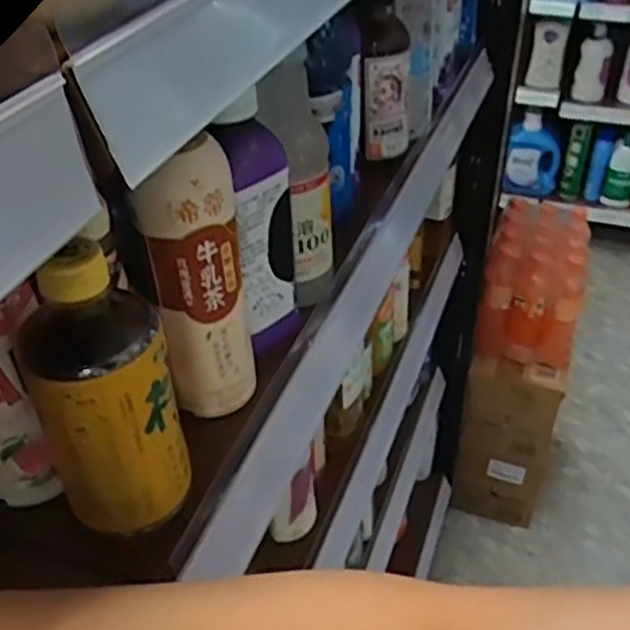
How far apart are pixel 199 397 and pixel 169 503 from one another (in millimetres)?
86

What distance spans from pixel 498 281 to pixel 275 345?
1.01 meters

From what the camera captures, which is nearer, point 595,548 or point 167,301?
point 167,301

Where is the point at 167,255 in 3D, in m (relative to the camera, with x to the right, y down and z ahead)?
(-0.081, -0.032, 0.411)

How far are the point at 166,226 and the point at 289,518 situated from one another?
17.23 inches

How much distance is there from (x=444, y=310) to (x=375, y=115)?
2.311 ft

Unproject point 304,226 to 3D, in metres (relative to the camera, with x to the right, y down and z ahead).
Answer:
(-0.007, -0.064, 0.539)

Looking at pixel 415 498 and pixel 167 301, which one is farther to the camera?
pixel 415 498

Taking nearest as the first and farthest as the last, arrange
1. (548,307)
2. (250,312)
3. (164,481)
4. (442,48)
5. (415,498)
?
(164,481), (250,312), (442,48), (548,307), (415,498)

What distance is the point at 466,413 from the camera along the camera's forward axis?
160.0 centimetres

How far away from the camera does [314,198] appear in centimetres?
53.3

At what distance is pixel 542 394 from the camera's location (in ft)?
5.01

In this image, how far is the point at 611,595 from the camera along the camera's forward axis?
285mm

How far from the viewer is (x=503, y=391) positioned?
154.6cm

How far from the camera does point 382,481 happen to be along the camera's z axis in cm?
116.5

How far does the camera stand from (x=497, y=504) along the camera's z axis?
1.71m

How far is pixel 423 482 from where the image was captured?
63.54 inches

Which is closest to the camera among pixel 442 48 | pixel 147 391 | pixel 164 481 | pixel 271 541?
pixel 147 391

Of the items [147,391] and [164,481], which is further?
[164,481]

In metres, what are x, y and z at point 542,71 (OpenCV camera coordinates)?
(0.810, -0.866, 2.679)

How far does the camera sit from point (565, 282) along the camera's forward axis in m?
1.41

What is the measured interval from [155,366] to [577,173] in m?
2.62

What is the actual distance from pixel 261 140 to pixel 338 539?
64.0 centimetres
